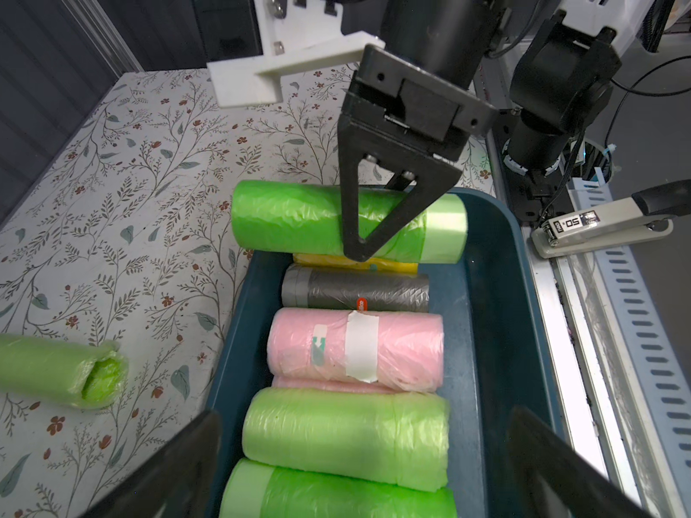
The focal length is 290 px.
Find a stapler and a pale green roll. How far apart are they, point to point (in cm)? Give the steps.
Stapler: pixel (611, 219), depth ≈ 29.2 cm
Pale green roll: pixel (41, 370), depth ≈ 26.5 cm
Offset in the image plane ≈ 56.0 cm
Depth offset = 29.2 − 26.5 = 2.7 cm
Total distance = √(offset in the image plane² + depth offset²) = √(56.0² + 2.7²) = 56.1 cm
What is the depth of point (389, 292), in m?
0.278
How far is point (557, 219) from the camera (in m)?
0.308
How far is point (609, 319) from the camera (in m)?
0.292
